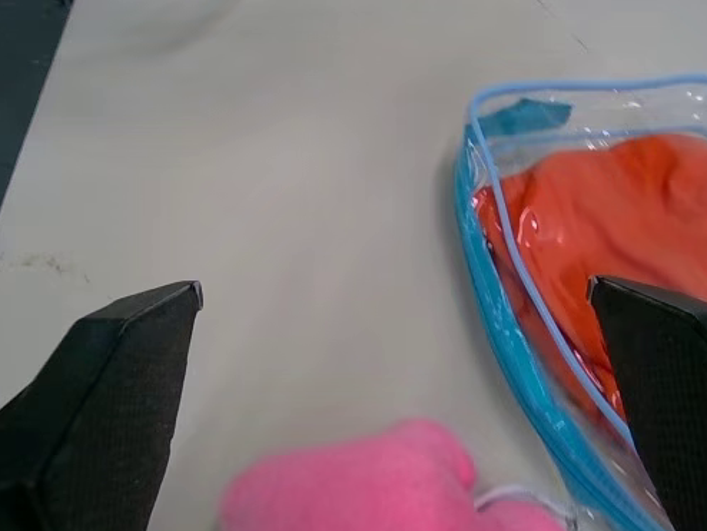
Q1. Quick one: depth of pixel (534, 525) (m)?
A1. About 0.174 m.

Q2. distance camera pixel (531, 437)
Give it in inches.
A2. Close to 8.6 in.

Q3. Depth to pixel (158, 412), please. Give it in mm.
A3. Pixel (158, 412) sits about 82 mm away.

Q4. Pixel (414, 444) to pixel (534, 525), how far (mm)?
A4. It comes to 44 mm.

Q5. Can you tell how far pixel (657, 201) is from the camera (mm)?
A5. Somewhere near 280 mm.

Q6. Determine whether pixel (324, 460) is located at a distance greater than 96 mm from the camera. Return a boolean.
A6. True

